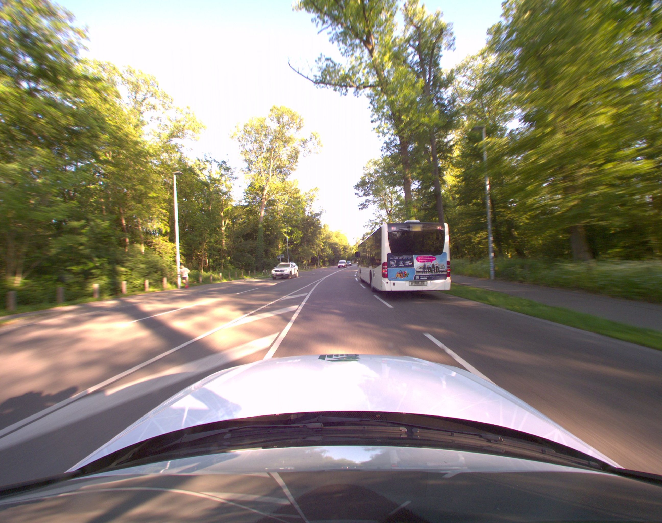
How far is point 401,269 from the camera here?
8.29 meters

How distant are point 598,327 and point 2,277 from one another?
2202 cm

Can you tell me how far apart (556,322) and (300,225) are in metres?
59.1

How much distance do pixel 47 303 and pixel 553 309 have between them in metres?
19.0

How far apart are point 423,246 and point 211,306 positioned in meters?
7.94

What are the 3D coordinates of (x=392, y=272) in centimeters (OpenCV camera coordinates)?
(192, 43, 832)

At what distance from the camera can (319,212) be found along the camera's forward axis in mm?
70017

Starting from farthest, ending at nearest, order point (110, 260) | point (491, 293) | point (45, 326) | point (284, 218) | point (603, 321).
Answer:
point (284, 218) → point (110, 260) → point (491, 293) → point (45, 326) → point (603, 321)

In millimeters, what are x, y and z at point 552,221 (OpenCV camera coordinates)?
(8316, -1453, 9516)

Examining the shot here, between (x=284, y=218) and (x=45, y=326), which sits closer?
(x=45, y=326)

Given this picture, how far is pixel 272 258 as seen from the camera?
48.7 metres

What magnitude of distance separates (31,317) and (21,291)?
439cm

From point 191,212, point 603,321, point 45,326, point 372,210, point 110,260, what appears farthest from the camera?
point 372,210

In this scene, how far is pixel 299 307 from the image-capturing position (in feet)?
28.2

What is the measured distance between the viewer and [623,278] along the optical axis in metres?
7.30

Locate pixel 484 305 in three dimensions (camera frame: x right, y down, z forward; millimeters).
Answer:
(4762, 1445, 7932)

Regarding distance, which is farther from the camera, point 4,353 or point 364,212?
point 364,212

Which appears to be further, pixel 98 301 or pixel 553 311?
pixel 98 301

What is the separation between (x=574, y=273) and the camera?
356 inches

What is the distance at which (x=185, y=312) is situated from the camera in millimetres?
8233

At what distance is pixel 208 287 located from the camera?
1821 centimetres

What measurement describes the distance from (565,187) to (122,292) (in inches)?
909

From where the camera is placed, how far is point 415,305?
327 inches
